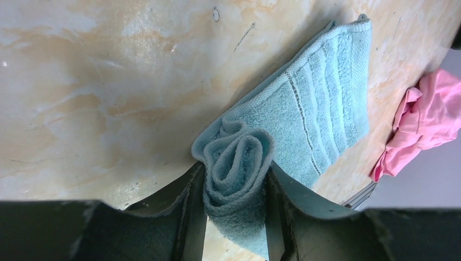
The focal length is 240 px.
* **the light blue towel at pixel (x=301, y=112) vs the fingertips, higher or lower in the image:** Higher.
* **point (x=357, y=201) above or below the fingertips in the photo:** Below.
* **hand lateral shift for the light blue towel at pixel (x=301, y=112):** 0.051 m to the right.
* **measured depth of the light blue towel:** 0.179 m.
